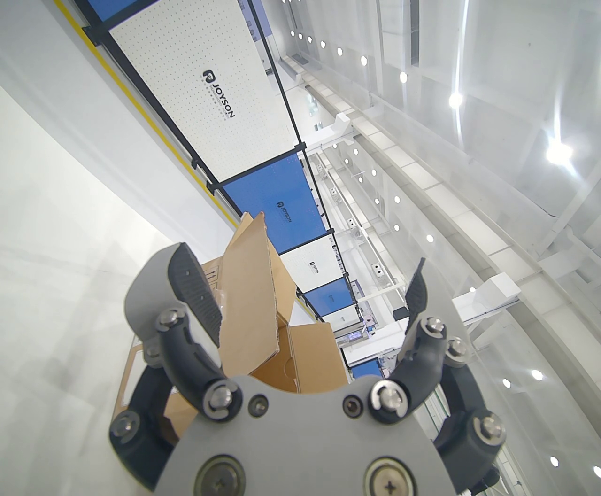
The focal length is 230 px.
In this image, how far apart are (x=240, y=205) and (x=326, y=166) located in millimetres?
6846

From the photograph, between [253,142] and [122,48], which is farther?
[253,142]

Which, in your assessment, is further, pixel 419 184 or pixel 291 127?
pixel 419 184

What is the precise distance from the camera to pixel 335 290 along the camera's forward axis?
4.365 meters

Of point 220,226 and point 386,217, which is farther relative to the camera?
point 386,217

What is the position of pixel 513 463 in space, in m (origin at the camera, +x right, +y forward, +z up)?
(5.567, 5.124, -5.807)

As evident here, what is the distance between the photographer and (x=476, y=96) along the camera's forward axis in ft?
14.864

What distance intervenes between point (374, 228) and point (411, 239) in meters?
1.301

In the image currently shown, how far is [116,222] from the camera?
40.3 cm

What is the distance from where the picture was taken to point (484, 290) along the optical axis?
5.016 m

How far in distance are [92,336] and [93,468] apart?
15.7 centimetres

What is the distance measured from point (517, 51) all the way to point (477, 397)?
6.132 meters

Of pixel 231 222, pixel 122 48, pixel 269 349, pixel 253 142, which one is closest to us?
pixel 269 349

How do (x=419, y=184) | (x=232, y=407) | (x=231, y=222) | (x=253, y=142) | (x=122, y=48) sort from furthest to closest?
(x=419, y=184)
(x=231, y=222)
(x=253, y=142)
(x=122, y=48)
(x=232, y=407)

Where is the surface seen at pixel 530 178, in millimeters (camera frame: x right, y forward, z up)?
(4609, 4295, 1434)

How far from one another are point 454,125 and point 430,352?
7.014 m

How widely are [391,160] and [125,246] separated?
762.8 centimetres

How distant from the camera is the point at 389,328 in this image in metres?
5.734

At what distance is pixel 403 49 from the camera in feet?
17.414

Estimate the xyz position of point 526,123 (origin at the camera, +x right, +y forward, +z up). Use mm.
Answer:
(4210, 3925, 2405)

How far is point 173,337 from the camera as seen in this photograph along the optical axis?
7.2 centimetres

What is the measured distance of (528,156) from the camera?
415.1cm

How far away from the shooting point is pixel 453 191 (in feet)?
19.554
